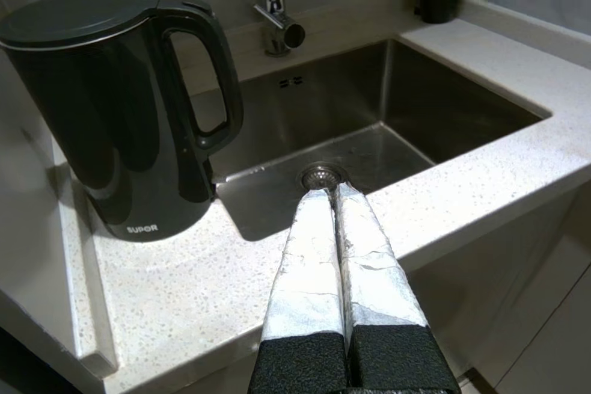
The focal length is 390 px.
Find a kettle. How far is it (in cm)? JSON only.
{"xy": [88, 49], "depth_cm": 30.3}
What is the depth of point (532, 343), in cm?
81.5
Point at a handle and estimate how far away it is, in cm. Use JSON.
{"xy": [201, 20], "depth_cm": 33.7}
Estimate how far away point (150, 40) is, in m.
0.336
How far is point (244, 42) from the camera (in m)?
0.763
